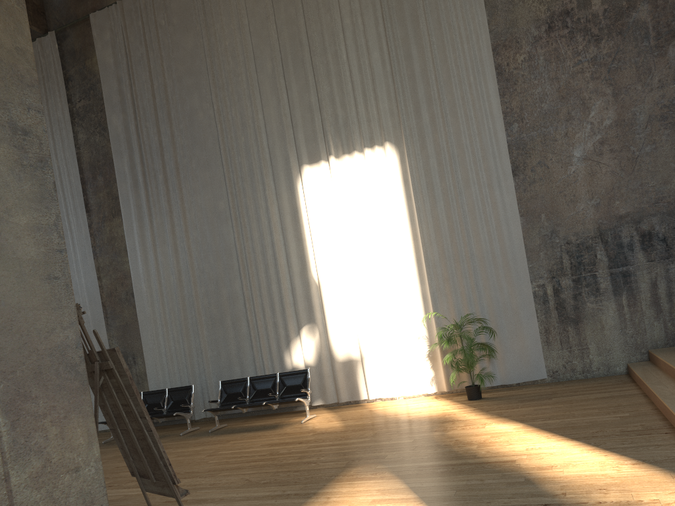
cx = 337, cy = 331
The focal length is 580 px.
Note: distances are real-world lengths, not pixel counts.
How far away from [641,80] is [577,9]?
1.49m

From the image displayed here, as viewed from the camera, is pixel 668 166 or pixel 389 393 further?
pixel 389 393

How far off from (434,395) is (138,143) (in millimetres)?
7711

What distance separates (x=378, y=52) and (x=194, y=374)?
6.91m

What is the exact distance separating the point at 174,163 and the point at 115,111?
188 centimetres

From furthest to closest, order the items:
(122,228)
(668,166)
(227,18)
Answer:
(122,228), (227,18), (668,166)

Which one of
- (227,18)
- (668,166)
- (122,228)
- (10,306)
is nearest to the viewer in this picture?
(10,306)

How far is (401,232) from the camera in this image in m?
9.90

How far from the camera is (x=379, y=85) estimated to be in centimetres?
991

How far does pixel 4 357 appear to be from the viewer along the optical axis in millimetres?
2825

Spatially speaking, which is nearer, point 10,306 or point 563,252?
point 10,306

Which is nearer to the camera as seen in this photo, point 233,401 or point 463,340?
point 463,340

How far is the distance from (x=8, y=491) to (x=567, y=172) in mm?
8824

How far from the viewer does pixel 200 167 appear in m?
11.3

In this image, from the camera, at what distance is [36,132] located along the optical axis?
3.22 meters

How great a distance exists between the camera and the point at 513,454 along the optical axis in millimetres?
5399

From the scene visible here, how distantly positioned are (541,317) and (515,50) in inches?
169

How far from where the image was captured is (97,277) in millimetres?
12565

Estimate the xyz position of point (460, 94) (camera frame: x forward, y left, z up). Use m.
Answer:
(9.47, -2.01, 3.87)

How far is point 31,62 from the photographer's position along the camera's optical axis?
128 inches

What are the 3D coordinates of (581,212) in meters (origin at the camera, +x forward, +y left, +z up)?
(9.07, -3.81, 1.86)

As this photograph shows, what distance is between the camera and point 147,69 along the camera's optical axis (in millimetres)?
11529

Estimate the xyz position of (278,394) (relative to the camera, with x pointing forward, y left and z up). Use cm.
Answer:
(1001, 102, -110)
